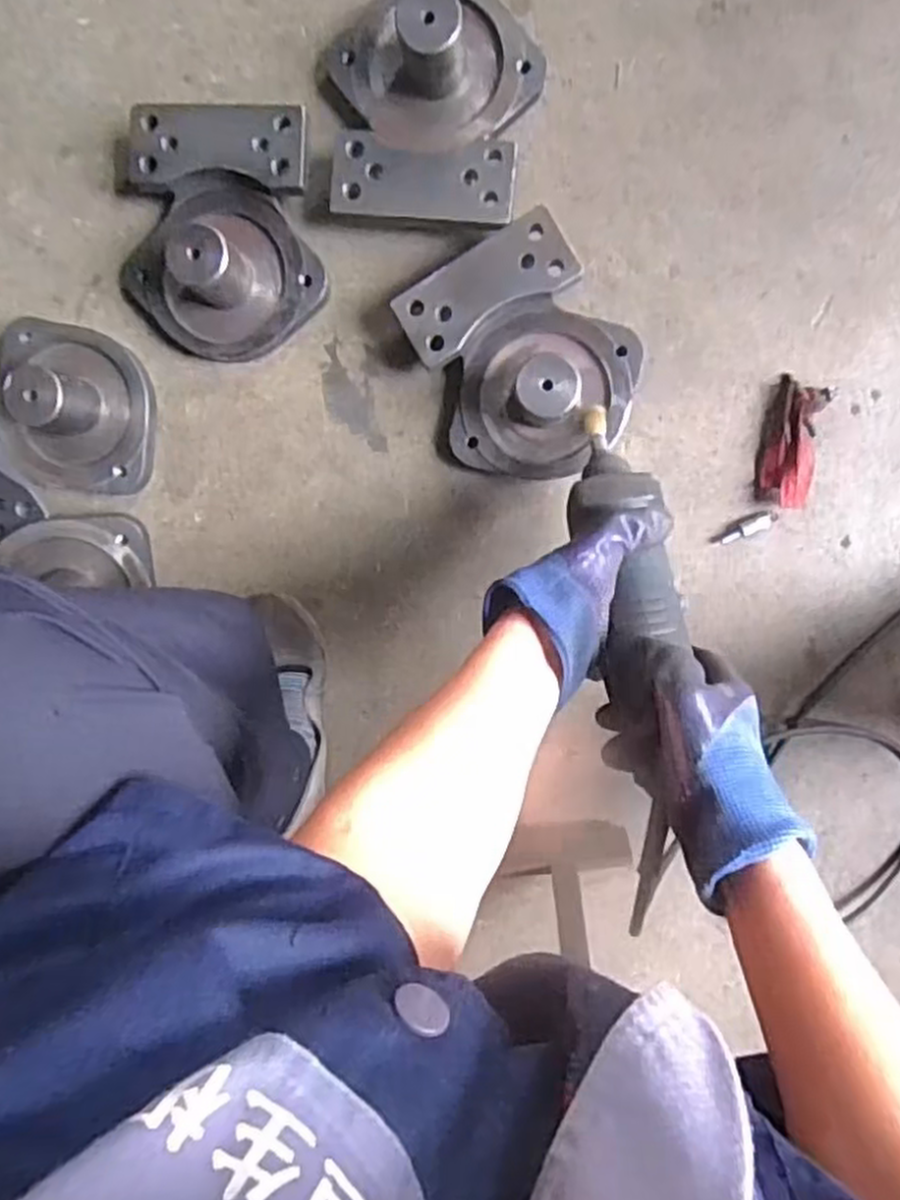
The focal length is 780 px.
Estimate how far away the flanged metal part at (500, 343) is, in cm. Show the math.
Opposite edges: (450, 261), (580, 471)
Actual span: about 20.0 cm
Span in the image = sqrt((580 - 450)^2 + (471 - 261)^2) = 247 px
Distance = focal length * actual span / span in the image = 780 * 20.0 / 247 = 63.2 cm
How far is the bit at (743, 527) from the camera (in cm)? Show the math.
Opposite edges: (709, 541), (777, 515)
Actual span: about 6.2 cm
Span in the image = sqrt((777 - 709)^2 + (541 - 515)^2) = 73 px
Distance = focal length * actual span / span in the image = 780 * 6.2 / 73 = 66.2 cm
